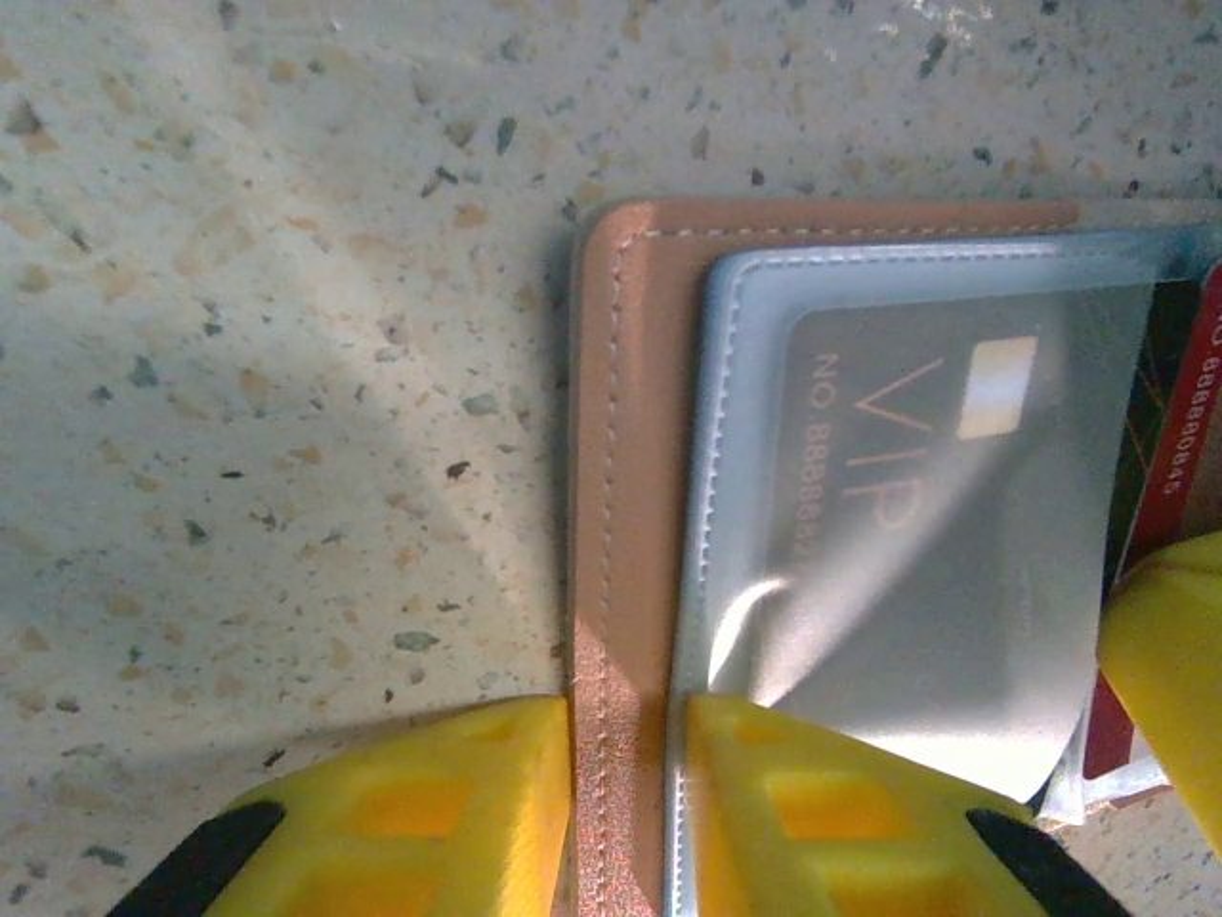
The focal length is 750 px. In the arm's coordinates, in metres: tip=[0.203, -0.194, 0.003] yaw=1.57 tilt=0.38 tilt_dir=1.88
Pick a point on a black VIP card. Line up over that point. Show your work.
Black VIP card: at (917, 516)
Spot straight below the gripper: (621, 730)
Error right in the image: about 0.033 m
Error up in the image: about 0.029 m
Image right, in the arm's axes = (cos(yaw), sin(yaw)) = (cos(1.57), sin(1.57)) = (0.001, 1.000)
Image up, in the arm's axes = (-sin(yaw), cos(yaw)) = (-1.000, 0.001)
Move = error right * image right + error up * image up = 0.033 * (0.001, 1.000) + 0.029 * (-1.000, 0.001) = (-0.029, 0.033) m
New position = tip + move = (0.203, -0.194) + (-0.029, 0.033) = (0.174, -0.161) m
Distance to move = sqrt((-0.029)^2 + 0.033^2) = 0.044 m
Lined up already (within 0.02 m)? 0.044 >= 0.02, so no
